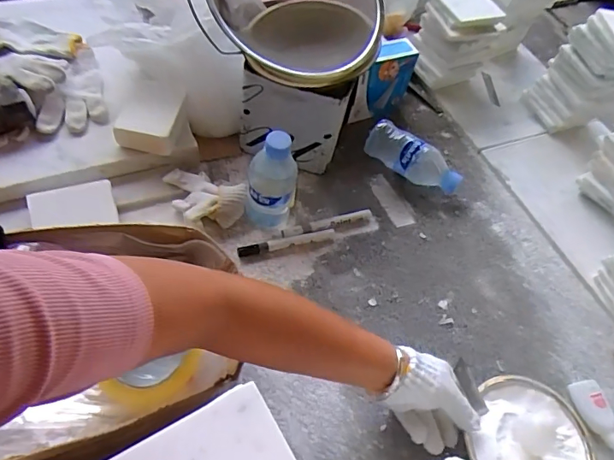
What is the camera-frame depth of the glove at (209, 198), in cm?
69.6
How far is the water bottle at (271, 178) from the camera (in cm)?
66.1
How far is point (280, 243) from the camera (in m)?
0.70
